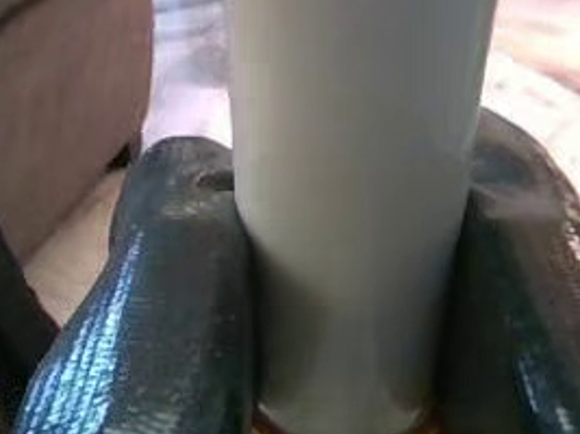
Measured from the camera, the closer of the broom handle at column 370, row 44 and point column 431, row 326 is the broom handle at column 370, row 44.
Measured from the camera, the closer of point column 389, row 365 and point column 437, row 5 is point column 437, row 5.
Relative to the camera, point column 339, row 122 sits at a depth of 7 cm.
